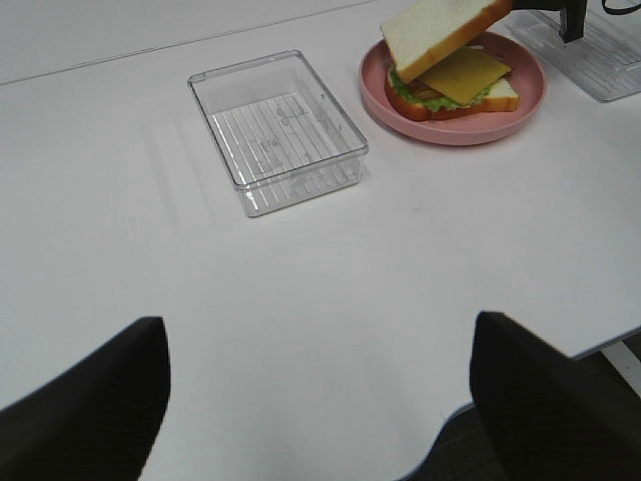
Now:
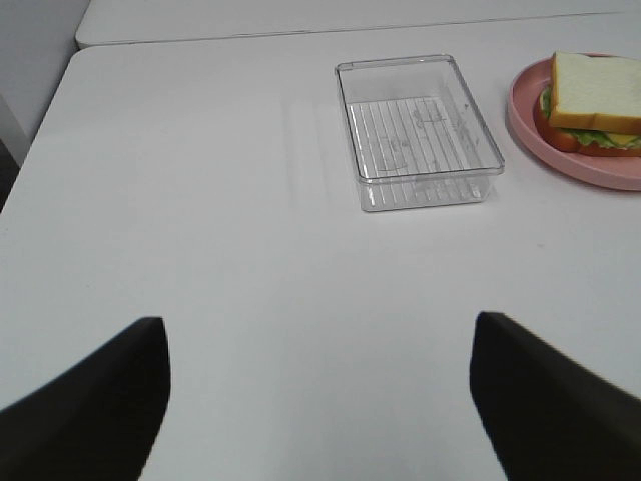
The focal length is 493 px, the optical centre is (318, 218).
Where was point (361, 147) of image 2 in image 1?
[232, 155]
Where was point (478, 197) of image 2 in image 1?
[353, 179]
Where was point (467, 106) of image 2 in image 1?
[323, 96]
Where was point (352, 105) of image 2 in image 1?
[214, 115]
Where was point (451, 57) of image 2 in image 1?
[298, 52]
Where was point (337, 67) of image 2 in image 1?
[189, 80]
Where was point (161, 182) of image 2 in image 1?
[22, 238]
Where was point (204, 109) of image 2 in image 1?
[55, 149]
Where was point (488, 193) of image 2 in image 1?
[361, 173]
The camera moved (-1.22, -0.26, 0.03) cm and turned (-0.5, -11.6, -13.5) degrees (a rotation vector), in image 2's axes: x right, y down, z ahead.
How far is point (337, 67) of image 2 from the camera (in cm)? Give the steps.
In image 1: (189, 80)
Lens distortion: small
Without the rotation = (189, 80) rotated by (0.5, 11.6, 13.5) degrees = (326, 65)
Parallax in x = 326 - 337 = -11 px
Pixels from centre = 326 - 318 = 8 px
Depth = (focal length * move right - pixels from centre * move ahead) / parallax = (493 * (-1.22) - 8 * 0.03) / (-11) = (-601.46 - 0.24) / (-11) = -601.7 / (-11) = 54.7 cm
